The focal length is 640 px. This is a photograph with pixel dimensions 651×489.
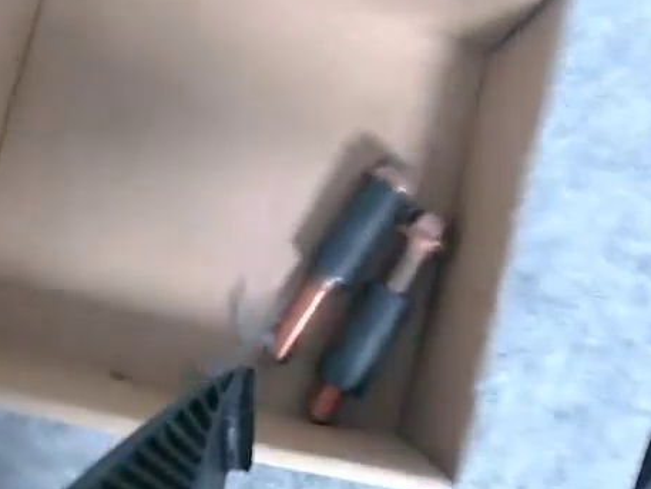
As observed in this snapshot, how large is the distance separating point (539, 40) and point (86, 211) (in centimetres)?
15.6

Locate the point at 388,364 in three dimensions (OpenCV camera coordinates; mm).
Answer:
(22, 42, 224)

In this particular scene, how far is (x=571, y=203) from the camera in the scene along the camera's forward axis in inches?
9.61

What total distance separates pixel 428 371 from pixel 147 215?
109mm

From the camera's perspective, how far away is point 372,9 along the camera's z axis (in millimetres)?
235

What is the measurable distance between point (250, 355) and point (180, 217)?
5.4 cm

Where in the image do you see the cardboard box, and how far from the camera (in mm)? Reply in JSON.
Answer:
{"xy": [499, 210], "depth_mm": 198}

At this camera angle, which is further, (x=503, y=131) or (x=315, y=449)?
(x=503, y=131)

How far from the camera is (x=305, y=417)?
0.714 feet

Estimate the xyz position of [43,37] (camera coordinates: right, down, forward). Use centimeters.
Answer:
(-9.5, -7.0, 21.8)

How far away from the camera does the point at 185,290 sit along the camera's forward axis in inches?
8.63

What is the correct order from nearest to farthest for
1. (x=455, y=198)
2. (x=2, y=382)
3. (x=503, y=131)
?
(x=2, y=382) < (x=503, y=131) < (x=455, y=198)

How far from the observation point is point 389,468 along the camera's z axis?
17.9cm

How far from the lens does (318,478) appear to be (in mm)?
221

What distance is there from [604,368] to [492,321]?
82mm

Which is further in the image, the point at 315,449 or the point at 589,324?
the point at 589,324

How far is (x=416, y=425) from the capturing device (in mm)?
213

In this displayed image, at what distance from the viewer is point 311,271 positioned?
8.62 inches
